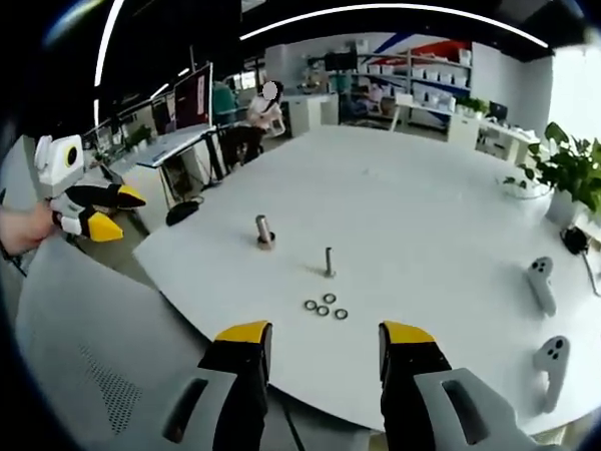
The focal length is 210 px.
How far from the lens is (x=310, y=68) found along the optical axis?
426.6 cm

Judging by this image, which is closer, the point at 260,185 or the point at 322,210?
the point at 322,210

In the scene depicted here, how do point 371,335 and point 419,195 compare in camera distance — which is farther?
point 419,195

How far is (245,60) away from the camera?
4.555 m

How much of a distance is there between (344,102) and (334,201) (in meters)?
4.297

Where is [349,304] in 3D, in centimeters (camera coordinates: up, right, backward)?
(-11.4, 6.9, -28.6)

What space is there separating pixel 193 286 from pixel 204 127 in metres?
0.570

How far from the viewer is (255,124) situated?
8.163 ft

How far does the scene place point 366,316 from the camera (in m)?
0.266

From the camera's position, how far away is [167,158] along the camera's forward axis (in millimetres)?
540

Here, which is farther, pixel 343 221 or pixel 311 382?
pixel 343 221

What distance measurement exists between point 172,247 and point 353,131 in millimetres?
983

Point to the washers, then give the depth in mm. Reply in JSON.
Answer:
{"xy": [326, 308], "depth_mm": 287}

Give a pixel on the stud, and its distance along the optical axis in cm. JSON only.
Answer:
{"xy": [328, 262], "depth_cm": 31.1}

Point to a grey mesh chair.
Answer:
(91, 371)

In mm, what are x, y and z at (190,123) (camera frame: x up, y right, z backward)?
(412, -452, -707)

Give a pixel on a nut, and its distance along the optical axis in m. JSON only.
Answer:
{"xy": [264, 233], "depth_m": 0.381}

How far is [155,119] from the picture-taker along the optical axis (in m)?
3.728

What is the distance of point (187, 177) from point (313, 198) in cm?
252.2

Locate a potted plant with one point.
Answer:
[576, 174]

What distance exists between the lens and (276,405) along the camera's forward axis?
0.606 feet

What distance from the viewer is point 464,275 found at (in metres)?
0.280
